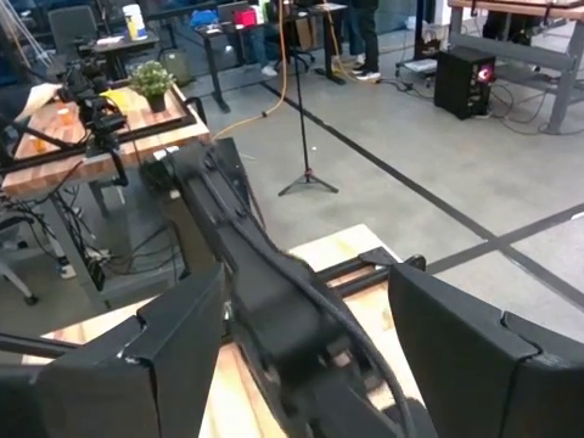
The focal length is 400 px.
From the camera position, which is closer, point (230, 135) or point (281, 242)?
point (281, 242)

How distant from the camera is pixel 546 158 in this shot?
275.3 centimetres

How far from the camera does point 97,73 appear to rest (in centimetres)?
202.2

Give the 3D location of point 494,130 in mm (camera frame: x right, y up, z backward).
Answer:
(1595, 695, -3172)

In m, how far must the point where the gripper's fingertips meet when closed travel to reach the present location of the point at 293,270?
0.151

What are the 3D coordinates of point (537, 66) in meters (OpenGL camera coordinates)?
(1.832, 1.142, -3.009)

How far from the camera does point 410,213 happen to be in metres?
2.431

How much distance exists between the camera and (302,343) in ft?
0.775

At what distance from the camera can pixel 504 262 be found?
79.58 inches

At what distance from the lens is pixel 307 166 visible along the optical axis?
2.838 m

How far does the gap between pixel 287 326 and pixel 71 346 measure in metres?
0.506

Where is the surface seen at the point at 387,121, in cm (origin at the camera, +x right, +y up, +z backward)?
(84.0, 86.6, -353.7)

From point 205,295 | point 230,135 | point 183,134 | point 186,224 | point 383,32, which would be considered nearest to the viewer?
point 205,295

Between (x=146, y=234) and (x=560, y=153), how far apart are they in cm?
278.8

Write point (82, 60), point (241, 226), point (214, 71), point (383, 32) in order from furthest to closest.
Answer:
1. point (383, 32)
2. point (214, 71)
3. point (82, 60)
4. point (241, 226)

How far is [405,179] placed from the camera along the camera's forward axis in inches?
107.93

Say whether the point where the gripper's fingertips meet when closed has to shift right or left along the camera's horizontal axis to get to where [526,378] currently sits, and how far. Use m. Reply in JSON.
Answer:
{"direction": "right", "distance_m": 0.028}

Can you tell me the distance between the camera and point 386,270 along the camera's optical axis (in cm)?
80.3

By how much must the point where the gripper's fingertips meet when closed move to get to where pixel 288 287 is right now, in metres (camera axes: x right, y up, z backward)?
(-0.008, -0.026, -0.144)

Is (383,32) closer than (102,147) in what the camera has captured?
No

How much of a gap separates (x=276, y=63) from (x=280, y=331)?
5051 millimetres

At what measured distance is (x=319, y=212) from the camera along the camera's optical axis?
2.529m

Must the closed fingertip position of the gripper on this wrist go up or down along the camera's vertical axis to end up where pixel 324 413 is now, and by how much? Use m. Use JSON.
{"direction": "down", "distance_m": 0.092}

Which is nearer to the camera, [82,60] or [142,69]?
[142,69]

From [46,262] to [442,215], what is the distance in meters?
2.388

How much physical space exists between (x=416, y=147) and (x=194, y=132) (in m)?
2.081

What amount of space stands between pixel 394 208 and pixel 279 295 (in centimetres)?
232.5
